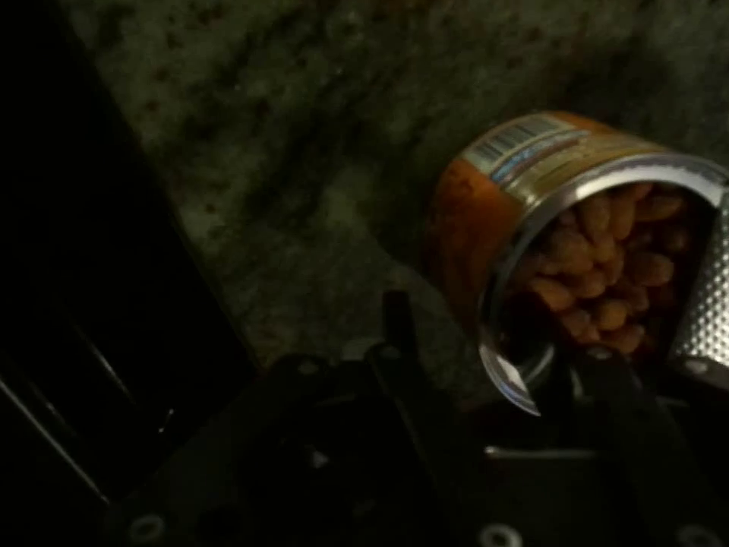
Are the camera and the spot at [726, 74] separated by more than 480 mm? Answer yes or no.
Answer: No.
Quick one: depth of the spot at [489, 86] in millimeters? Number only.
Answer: 189
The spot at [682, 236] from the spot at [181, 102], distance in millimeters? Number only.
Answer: 155
